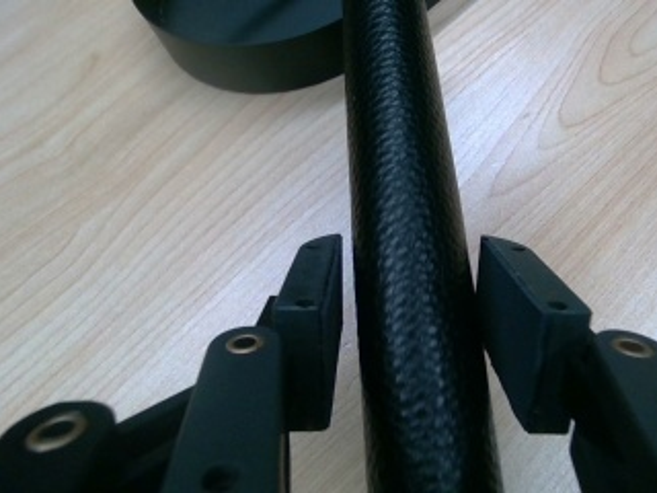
Relative to the camera, pixel (x=588, y=457) sits at a depth of 7 cm.
Of pixel (x=46, y=241) and pixel (x=625, y=87), nearest the camera position is pixel (x=625, y=87).
The distance between the camera and pixel (x=294, y=467) comes out to 16 cm.
Between pixel (x=360, y=438) and pixel (x=625, y=35), the one that comes first in depth is pixel (x=360, y=438).
The camera is separated from pixel (x=159, y=438) by 7 cm.
Pixel (x=588, y=457) and pixel (x=625, y=35) are 21 cm apart.
